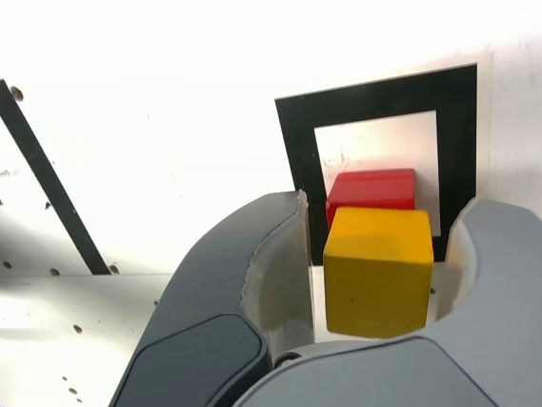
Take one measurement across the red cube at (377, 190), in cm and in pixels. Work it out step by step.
Real span ≈ 4.3 cm
Edge pixels: (327, 202), (414, 183)
Span in the image = √((414 − 327)² + (202 − 183)²) = 89 px
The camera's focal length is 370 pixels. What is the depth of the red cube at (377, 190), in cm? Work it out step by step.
Distance from the camera = focal length × real span / span in the image = 370 × 4.3 / 89 = 17.9 cm
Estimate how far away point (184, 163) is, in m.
0.227
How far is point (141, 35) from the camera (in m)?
0.194
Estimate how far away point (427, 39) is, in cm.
16.4
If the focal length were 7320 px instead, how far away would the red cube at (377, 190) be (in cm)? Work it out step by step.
Distance from the camera = focal length × real span / span in the image = 7320 × 4.3 / 89 = 353.7 cm
